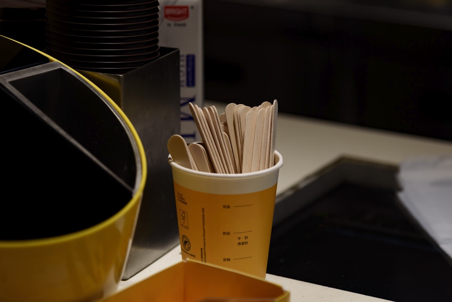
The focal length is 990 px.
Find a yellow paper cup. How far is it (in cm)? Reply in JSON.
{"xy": [227, 216], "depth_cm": 76.1}
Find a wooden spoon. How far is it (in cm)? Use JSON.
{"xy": [181, 152], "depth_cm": 75.9}
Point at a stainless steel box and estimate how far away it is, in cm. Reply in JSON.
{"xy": [153, 132], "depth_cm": 84.4}
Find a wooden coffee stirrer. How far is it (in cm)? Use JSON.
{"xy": [204, 137], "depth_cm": 76.4}
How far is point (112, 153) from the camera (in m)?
0.719
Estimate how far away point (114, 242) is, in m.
0.658
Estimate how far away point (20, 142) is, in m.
0.714
